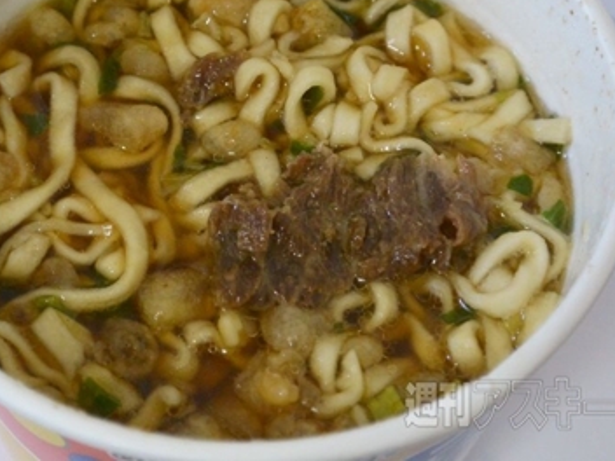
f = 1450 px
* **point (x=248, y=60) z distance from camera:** 27.5 cm
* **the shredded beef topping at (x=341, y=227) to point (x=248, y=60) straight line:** 4.2 cm
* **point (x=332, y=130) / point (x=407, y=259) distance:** 3.3 cm
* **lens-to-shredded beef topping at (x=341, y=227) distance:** 25.1 cm
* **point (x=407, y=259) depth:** 24.7 cm
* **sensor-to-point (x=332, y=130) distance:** 26.8 cm
